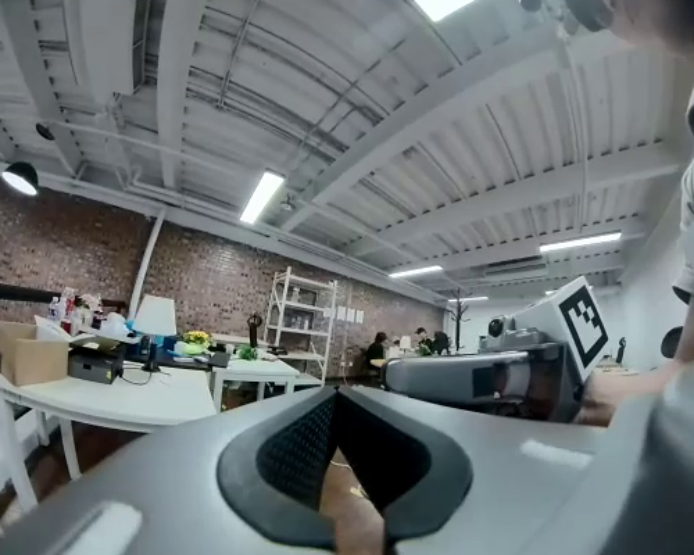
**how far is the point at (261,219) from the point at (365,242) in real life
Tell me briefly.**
About 6.9 ft apart.

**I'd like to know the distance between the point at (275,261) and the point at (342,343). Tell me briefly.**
7.6 ft or so.

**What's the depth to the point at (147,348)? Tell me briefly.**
Estimated at 3.2 ft.

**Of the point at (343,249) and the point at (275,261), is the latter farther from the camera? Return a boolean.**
false

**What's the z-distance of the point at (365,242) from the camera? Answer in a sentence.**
Its depth is about 14.2 ft.

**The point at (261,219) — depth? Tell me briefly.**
Around 12.3 ft.

